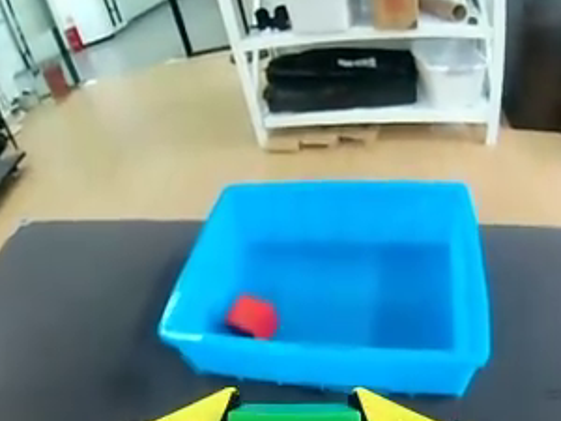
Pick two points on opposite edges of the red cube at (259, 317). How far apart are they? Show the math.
True size ≈ 4.1 cm
Opposite edges: (230, 308), (278, 324)
Size in pixels = sqrt((278 - 230)^2 + (324 - 308)^2) = 51 px
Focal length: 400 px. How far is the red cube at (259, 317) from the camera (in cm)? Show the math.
Depth = focal length * true size / size in pixels = 400 * 4.1 / 51 = 32.2 cm
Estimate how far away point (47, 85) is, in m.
3.230
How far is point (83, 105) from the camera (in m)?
2.979
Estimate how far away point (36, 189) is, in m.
2.135
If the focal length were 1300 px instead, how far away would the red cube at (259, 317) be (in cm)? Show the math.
Depth = focal length * true size / size in pixels = 1300 * 4.1 / 51 = 104.5 cm
